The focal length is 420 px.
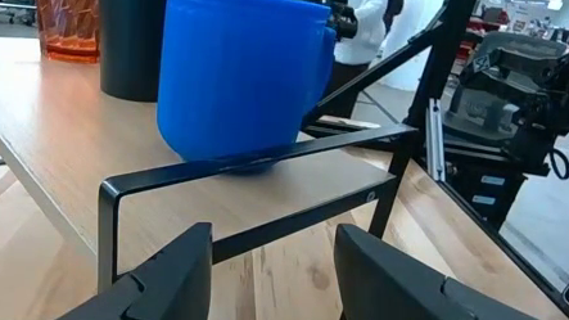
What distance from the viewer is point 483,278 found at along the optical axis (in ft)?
1.51

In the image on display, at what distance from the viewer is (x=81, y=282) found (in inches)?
12.38

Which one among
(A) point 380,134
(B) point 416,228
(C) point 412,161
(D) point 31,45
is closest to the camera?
(A) point 380,134

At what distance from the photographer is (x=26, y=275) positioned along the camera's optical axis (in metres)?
0.31

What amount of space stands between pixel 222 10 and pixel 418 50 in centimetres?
63.3

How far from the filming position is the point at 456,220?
58.2 cm

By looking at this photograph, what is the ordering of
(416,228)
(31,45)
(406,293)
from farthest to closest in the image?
(416,228), (31,45), (406,293)

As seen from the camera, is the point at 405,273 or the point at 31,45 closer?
the point at 405,273

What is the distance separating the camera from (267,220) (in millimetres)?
186

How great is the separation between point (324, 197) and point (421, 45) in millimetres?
601

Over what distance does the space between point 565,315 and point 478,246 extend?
0.377 feet

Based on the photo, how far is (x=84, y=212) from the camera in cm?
15.4

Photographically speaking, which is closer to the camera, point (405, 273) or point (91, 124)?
point (405, 273)

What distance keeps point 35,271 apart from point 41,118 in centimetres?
15.1

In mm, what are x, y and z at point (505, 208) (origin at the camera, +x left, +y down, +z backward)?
(-436, 98, -868)

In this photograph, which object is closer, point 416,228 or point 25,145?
point 25,145

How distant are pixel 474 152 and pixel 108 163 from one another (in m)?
0.79

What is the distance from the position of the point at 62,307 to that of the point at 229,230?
0.651ft

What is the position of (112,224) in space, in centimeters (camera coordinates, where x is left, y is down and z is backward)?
(5.1, 1.9, -11.9)

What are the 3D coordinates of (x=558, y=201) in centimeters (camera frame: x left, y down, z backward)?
(-213.2, 32.7, -345.9)

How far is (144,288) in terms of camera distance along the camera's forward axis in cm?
6.7

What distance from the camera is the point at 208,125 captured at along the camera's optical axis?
0.642 ft

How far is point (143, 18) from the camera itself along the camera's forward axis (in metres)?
0.28
